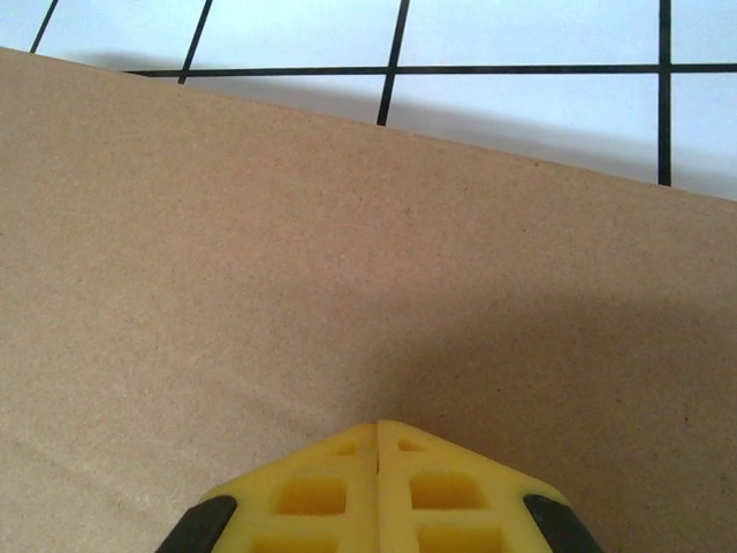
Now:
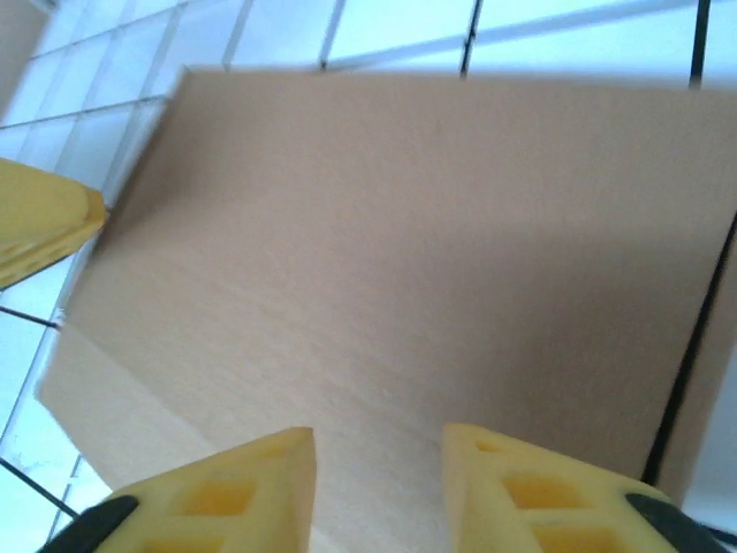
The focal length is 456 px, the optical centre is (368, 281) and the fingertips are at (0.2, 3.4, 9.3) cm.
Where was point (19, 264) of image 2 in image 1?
out of view
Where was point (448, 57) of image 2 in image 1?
[364, 79]
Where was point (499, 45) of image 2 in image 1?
[427, 78]
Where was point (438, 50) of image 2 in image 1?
[349, 73]
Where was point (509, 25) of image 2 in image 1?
[437, 67]
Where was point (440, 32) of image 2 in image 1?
[353, 62]
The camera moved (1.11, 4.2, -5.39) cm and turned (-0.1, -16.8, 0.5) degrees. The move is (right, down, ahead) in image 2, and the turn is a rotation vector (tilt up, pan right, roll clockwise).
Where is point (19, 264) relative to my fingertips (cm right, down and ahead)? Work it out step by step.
In image 1: out of view, so can't triangulate
Depth by eye ≈ 18.4 cm
Right of the camera ≈ -14.3 cm
Down from the camera ≈ -0.7 cm
Offset = (right, down, depth) − fingertips = (-14.3, -0.7, 18.4) − (0.2, 3.4, 9.3) = (-14.5, -4.1, 9.1) cm
If I closed now, would that point be between the fingertips? no
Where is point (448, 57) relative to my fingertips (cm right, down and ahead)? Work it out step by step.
In image 1: (364, 79)
Lens distortion: small
With the camera's turn undone = (364, 79) rotated by (0.1, 16.8, -0.5) degrees = (499, 69)
Parallax in x = 499 − 448 = 51 px
Pixels from centre = 499 − 368 = 131 px
Depth = (focal length × move right − pixels from centre × move ahead) ÷ parallax = (456 × 1.11 − 131 × (-5.39)) ÷ 51 = (506.16 − (-706.09)) ÷ 51 = 1212.25 ÷ 51 = 23.8 cm
Right of the camera = (x − centre x) × depth ÷ focal length = (448 − 368) × 23.8 ÷ 456 = 4.2 cm
Down from the camera = (y − centre y) × depth ÷ focal length = (57 − 281) × 23.8 ÷ 456 = -11.7 cm
Offset = (right, down, depth) − fingertips = (4.2, -11.7, 23.8) − (0.2, 3.4, 9.3) = (4.0, -15.1, 14.5) cm
If I closed now, would that point be between the fingertips? no
